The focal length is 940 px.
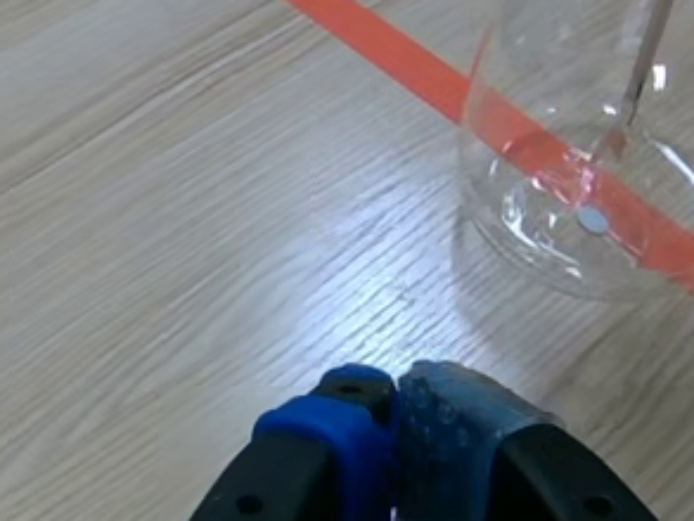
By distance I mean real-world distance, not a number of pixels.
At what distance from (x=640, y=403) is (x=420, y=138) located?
4.85 inches

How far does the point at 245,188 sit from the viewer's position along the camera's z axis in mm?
324

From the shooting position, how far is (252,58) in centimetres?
36.5

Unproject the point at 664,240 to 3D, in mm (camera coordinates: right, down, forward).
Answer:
(89, -5, 267)

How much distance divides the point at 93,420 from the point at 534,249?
0.452 ft

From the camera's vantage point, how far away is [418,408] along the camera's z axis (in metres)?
0.115

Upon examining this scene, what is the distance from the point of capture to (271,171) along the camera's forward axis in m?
0.328

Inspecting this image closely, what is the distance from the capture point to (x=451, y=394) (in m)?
0.111

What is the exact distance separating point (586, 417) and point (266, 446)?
0.601ft

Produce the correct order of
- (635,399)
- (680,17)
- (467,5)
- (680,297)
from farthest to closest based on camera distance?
1. (467,5)
2. (680,297)
3. (635,399)
4. (680,17)

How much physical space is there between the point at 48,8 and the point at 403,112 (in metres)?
0.157

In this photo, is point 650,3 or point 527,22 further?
point 527,22

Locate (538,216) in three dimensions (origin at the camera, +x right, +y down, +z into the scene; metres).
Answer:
(0.054, -0.012, 0.266)

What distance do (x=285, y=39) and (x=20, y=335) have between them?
0.157 meters

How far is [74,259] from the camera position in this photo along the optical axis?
0.306m

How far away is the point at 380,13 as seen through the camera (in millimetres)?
380

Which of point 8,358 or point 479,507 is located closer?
point 479,507

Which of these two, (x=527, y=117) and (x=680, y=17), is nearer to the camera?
(x=680, y=17)

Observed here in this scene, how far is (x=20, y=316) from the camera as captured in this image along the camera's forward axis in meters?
0.292

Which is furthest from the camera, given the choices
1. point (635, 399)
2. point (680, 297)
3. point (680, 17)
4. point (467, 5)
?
point (467, 5)

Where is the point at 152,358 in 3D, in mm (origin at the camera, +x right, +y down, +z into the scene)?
(-59, 30, 281)

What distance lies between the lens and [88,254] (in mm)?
307

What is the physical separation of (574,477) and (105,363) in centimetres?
21.1
